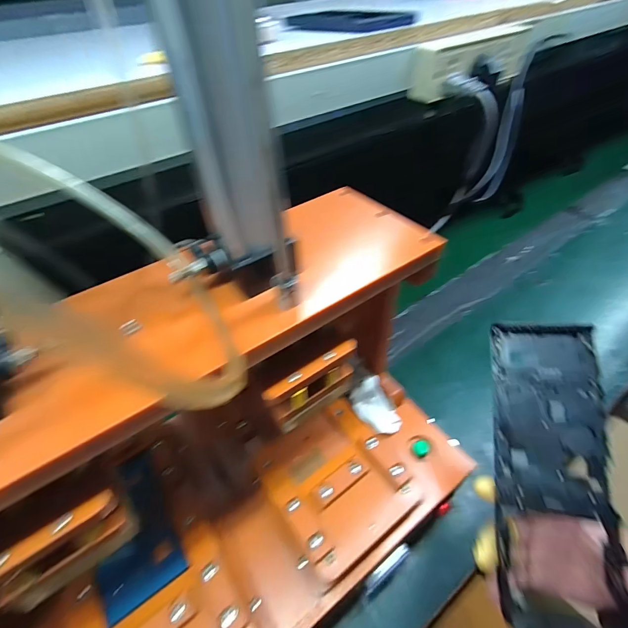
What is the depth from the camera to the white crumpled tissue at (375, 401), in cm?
40.6
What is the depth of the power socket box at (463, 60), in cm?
40.8
